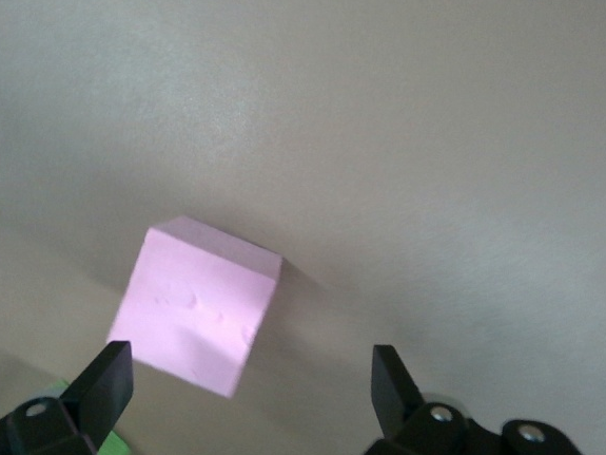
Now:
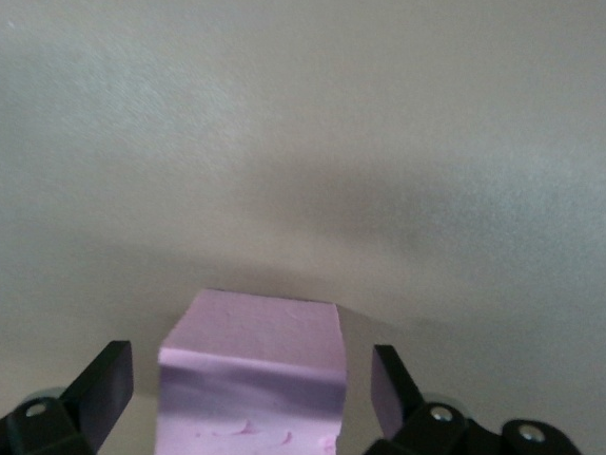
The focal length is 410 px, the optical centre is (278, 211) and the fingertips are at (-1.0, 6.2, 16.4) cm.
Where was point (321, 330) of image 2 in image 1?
[265, 261]
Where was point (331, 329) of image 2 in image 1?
[272, 263]
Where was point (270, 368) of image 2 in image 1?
[222, 262]
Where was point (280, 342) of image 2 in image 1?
[234, 254]
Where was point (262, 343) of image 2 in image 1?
[221, 251]
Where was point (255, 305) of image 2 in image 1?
[221, 236]
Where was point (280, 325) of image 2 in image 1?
[237, 249]
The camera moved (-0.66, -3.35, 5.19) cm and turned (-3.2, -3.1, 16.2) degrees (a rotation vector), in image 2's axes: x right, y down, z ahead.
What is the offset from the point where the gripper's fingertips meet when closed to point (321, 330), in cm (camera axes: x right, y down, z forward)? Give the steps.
In image 1: (265, 261)
Lens distortion: small
With the camera's turn undone = (265, 261) rotated by (3.2, 3.1, -16.2) degrees = (298, 237)
Disparity in y = 237 - 330 = -93 px
Pixels from centre = 237 - 211 = 26 px
Depth = (focal length * move down - pixels from centre * move ahead) / disparity = (410 * (-3.35) - 26 * 5.19) / (-93) = (-1373.5 - 134.94) / (-93) = -1508.44 / (-93) = 16.2 cm
Right of the camera = (x - centre x) * depth / focal length = (321 - 278) * 16.2 / 410 = 1.7 cm
Down from the camera = (y - centre y) * depth / focal length = (330 - 211) * 16.2 / 410 = 4.7 cm
From the fingertips = (right, down, depth) - fingertips = (1.7, 4.7, 16.2) - (-1.0, 6.2, 16.4) = (2.7, -1.5, -0.2) cm
If I closed now, would that point be between the fingertips? maybe
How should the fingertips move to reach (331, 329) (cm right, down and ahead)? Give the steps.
In image 1: (272, 263)
Lens distortion: small
With the camera's turn undone = (272, 263) rotated by (3.2, 3.1, -16.2) degrees = (305, 237)
Disparity in y = 237 - 329 = -92 px
Pixels from centre = 237 - 211 = 26 px
Depth = (focal length * move down - pixels from centre * move ahead) / disparity = (410 * (-3.35) - 26 * 5.19) / (-92) = (-1373.5 - 134.94) / (-92) = -1508.44 / (-92) = 16.4 cm
Right of the camera = (x - centre x) * depth / focal length = (331 - 278) * 16.4 / 410 = 2.1 cm
Down from the camera = (y - centre y) * depth / focal length = (329 - 211) * 16.4 / 410 = 4.7 cm
From the fingertips = (right, down, depth) - fingertips = (2.1, 4.7, 16.4) - (-1.0, 6.2, 16.4) = (3.1, -1.5, 0.0) cm
If I closed now, would that point be between the fingertips? maybe
